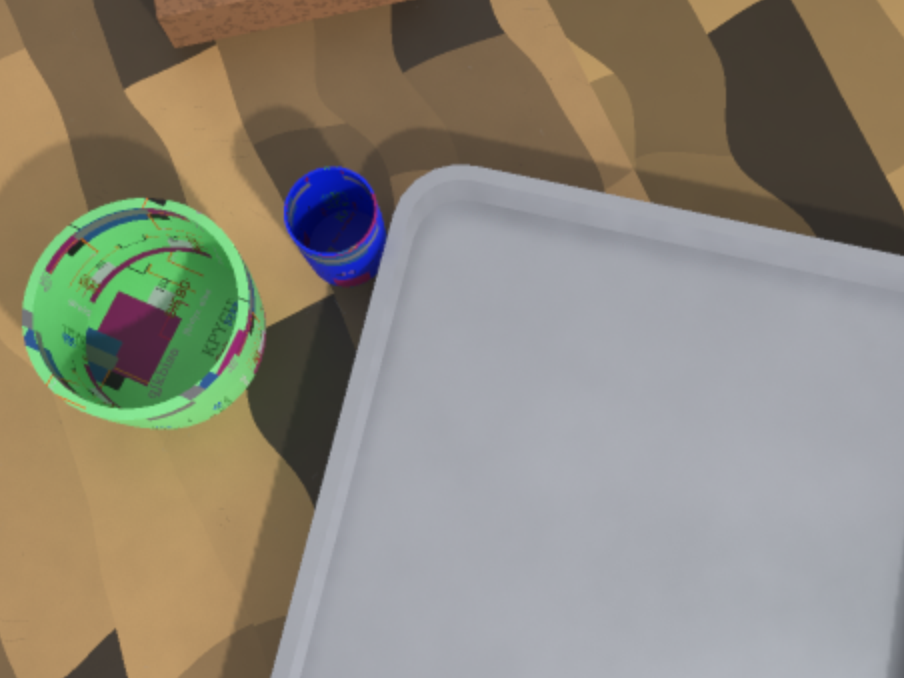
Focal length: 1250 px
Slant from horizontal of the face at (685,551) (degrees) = 0
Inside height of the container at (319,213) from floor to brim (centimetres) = 5.0
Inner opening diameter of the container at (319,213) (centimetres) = 3.4
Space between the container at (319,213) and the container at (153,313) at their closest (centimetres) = 2.1
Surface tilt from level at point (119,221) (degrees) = 87
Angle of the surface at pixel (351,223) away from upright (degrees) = 89
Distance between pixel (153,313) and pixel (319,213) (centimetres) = 8.1
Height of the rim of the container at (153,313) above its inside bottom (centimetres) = 5.1
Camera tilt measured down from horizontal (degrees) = 78
